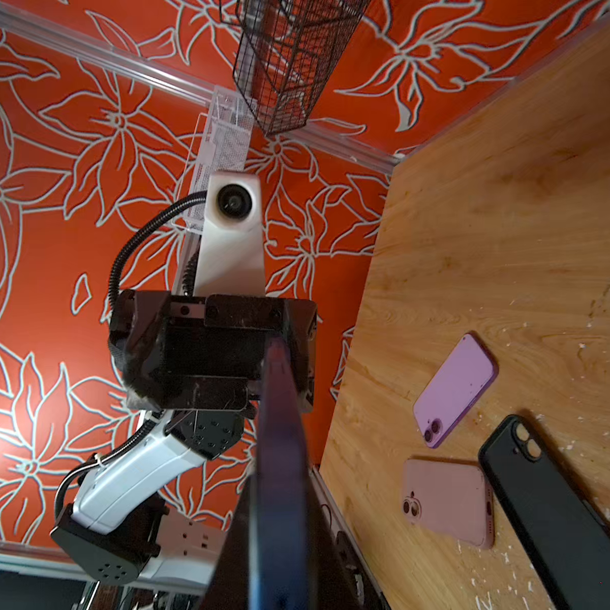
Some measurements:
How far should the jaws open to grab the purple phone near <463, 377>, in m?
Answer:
approximately 0.064 m
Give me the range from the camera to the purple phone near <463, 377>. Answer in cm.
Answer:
approximately 43.4 cm
